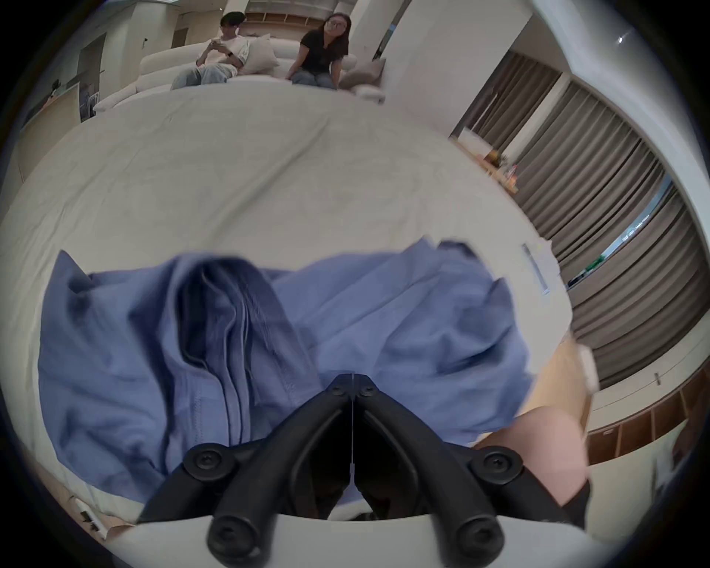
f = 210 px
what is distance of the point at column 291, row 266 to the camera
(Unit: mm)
~161 millimeters
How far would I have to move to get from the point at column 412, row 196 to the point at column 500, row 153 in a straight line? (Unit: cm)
~331.7 centimeters
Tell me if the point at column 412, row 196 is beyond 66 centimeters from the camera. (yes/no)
no
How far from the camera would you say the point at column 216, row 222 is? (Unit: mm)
~151 millimeters
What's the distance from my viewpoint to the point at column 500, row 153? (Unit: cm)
~218.8 centimeters
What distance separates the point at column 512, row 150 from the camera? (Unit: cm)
~198.4 centimeters
